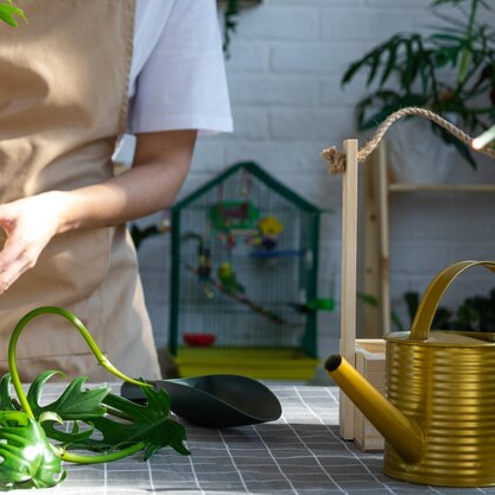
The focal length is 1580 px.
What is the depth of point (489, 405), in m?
1.590
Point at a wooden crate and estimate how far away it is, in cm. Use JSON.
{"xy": [376, 379], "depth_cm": 178.3}
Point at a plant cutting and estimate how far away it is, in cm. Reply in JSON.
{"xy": [75, 408], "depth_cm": 170.5}
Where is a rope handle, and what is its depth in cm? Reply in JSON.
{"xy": [385, 126], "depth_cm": 172.1}
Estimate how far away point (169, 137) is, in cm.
265.1
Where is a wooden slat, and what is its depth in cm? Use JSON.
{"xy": [349, 274], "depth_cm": 178.3}
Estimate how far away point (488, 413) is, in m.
1.590
